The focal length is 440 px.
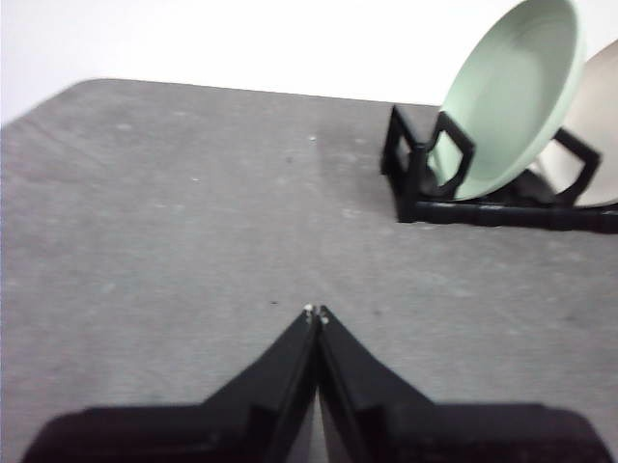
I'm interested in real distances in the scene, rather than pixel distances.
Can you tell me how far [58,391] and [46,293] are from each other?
0.085 m

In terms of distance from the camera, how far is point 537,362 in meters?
0.284

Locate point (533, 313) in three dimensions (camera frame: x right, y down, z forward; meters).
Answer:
(0.160, 0.060, 0.324)

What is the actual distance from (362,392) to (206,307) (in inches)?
9.11

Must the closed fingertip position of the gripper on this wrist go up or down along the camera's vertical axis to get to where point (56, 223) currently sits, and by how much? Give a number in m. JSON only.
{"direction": "up", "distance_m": 0.034}

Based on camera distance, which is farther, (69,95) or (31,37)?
(31,37)

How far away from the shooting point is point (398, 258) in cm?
36.3

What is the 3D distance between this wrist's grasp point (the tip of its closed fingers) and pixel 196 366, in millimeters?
151

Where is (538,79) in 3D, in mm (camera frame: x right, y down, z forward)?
(204, -141, 406)

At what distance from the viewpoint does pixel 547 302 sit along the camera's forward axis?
1.100 feet

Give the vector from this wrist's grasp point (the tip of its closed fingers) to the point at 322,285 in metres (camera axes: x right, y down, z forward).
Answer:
(0.004, 0.013, 0.193)

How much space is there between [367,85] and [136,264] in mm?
535

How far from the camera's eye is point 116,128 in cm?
53.5

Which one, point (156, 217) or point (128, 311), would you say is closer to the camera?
point (128, 311)

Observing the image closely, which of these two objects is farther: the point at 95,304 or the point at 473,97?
the point at 473,97

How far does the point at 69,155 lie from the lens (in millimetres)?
462

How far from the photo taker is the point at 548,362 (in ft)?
0.935

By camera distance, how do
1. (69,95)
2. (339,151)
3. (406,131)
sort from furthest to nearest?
(69,95) → (339,151) → (406,131)

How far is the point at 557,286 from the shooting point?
0.353m

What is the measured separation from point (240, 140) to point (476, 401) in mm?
402

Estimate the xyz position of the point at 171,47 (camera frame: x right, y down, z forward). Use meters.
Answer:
(-0.225, -0.287, 0.686)

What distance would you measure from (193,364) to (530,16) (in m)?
0.432

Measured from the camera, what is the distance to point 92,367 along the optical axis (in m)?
0.250

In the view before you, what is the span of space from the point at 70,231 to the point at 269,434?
344 mm

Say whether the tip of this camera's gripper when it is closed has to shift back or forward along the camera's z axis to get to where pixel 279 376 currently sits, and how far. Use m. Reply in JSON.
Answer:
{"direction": "back", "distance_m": 0.044}

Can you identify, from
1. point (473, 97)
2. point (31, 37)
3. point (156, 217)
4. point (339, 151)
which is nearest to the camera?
point (156, 217)

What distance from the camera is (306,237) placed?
1.234 ft
